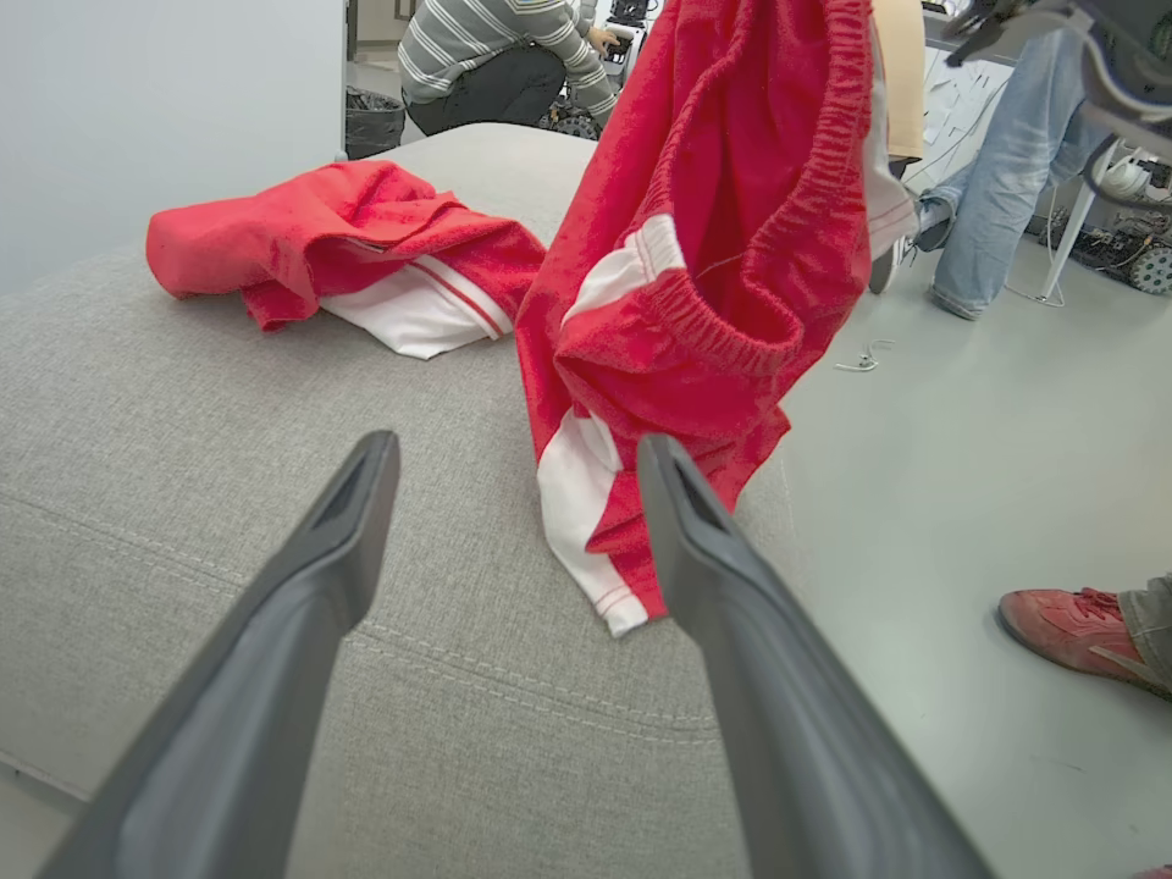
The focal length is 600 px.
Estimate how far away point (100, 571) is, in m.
0.251
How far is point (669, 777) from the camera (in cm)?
22.3
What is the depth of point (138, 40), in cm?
67.9
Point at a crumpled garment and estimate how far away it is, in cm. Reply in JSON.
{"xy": [337, 237], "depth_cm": 28.9}
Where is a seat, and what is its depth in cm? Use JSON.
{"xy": [87, 487], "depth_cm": 26.2}
